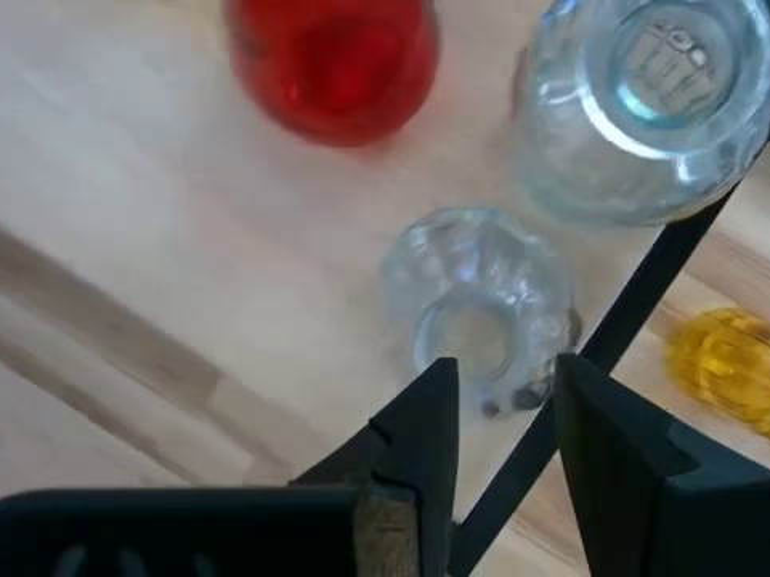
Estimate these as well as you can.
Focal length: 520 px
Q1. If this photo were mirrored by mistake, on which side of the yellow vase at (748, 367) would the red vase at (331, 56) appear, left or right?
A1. right

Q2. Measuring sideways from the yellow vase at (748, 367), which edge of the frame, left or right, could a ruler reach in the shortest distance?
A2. right

